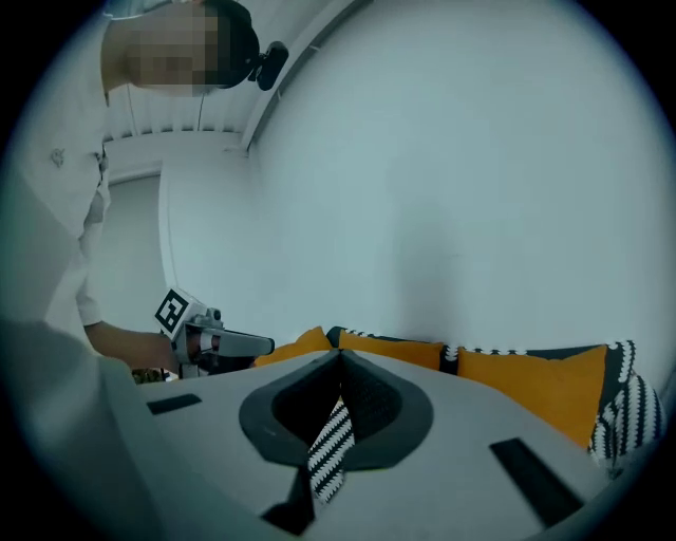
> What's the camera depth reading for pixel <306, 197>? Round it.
About 40 inches
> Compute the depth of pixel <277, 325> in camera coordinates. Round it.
About 62 inches
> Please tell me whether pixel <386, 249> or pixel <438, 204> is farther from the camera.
Pixel <386, 249>
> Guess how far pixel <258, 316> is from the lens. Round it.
About 58 inches
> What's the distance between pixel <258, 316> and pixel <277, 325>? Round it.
About 9 inches
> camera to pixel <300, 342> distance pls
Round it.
About 34 inches
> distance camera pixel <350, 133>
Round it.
About 27 inches
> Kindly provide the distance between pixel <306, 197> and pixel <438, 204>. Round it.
About 33 inches
